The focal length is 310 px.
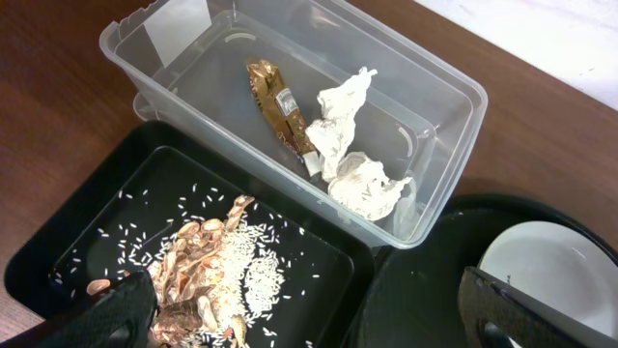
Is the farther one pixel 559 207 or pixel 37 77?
pixel 559 207

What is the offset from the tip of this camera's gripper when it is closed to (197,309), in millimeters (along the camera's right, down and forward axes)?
(-99, 87, 183)

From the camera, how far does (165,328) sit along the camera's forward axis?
0.262 metres

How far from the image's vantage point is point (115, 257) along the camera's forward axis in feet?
0.973

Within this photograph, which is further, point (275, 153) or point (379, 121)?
point (379, 121)

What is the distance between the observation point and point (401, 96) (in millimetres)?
378

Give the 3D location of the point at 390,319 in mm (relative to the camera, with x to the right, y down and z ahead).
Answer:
(82, 146, 315)

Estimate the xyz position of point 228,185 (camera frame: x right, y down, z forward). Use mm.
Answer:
(-87, 11, 335)

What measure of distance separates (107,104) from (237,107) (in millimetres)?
145

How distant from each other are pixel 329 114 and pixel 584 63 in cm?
38.7

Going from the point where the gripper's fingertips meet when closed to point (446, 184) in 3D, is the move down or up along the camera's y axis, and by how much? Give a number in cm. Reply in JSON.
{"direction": "up", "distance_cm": 2.6}

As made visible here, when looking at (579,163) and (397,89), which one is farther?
(579,163)

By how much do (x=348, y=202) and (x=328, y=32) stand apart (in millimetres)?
196

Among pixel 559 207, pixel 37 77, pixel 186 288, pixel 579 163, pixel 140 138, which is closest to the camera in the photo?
pixel 186 288

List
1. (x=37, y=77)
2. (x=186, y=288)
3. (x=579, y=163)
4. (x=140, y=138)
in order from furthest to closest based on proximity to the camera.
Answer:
(x=579, y=163) > (x=37, y=77) > (x=140, y=138) > (x=186, y=288)

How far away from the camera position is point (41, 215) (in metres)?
0.304

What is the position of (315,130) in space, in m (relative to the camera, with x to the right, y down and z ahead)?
(0.006, -0.045, 0.320)

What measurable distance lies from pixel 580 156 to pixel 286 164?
0.405 meters

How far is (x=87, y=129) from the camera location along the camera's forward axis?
1.117 feet

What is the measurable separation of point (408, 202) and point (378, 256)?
69 millimetres

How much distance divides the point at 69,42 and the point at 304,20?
11.24 inches

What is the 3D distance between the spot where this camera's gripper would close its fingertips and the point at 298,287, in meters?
0.231

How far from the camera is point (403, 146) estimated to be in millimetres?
383

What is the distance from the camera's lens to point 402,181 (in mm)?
347

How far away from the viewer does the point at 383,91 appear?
1.277ft

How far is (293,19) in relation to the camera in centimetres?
37.6

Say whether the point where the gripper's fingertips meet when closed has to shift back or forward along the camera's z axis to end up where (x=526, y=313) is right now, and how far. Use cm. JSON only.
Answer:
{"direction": "back", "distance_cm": 2.8}
